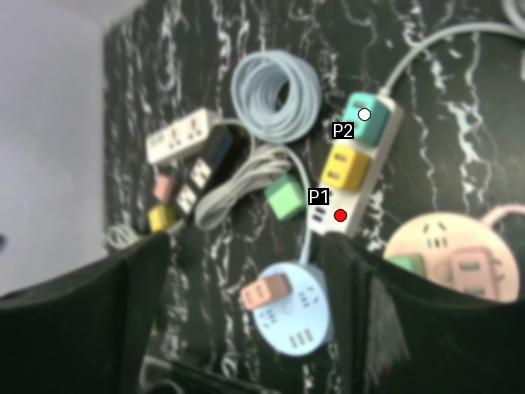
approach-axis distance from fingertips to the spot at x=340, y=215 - 0.124 metres
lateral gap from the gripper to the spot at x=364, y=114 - 0.101 metres right
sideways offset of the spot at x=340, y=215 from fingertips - 0.093 metres right
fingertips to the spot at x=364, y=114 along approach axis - 0.158 metres
